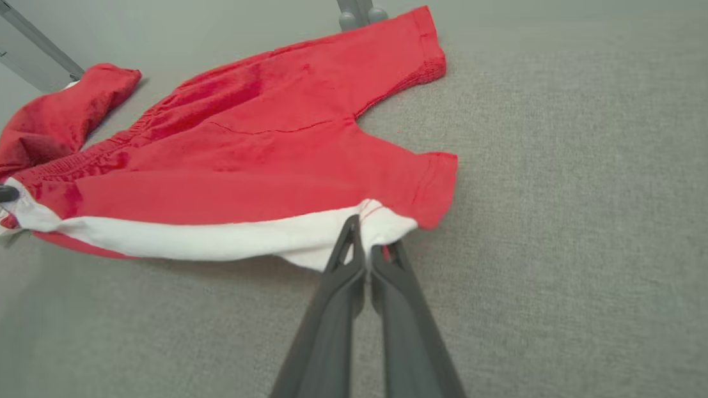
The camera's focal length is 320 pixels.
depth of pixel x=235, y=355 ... 0.21 meters.
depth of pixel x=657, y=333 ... 0.15 meters.
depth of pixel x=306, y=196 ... 0.21 meters.
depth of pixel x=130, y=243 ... 0.21 meters.
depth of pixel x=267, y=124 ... 0.29 meters.
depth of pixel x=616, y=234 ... 0.18 meters.
